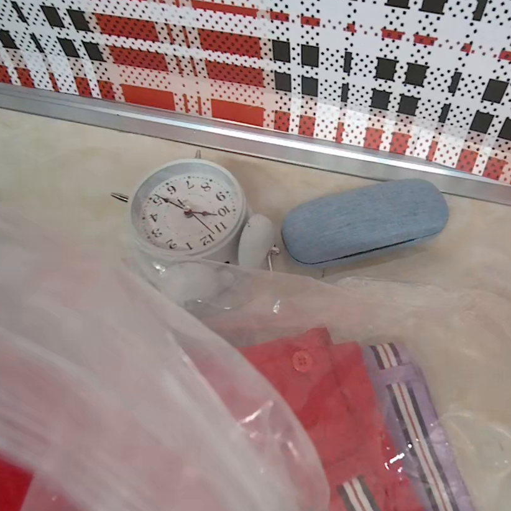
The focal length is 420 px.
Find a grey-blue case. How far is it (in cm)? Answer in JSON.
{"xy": [364, 221], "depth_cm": 41.5}
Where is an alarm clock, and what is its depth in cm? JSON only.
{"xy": [194, 219], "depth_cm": 38.0}
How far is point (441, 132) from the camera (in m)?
0.465
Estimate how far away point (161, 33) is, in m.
0.439
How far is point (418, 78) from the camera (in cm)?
42.1
